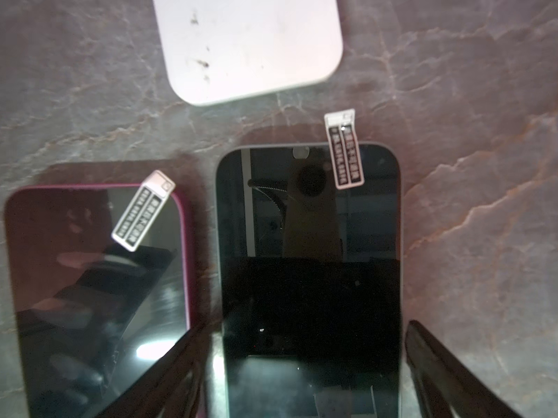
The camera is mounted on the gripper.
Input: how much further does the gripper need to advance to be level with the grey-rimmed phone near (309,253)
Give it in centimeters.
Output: 1.2cm
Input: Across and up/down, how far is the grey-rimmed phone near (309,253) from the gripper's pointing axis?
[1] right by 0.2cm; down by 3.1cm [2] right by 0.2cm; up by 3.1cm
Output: 2
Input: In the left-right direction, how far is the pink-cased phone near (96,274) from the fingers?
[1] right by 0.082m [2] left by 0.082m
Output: 2
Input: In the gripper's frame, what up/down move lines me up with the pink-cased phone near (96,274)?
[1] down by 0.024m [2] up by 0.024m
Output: 2
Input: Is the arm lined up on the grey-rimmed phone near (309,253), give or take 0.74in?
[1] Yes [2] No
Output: 2
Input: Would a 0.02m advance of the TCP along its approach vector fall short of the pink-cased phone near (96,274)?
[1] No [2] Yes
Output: 1
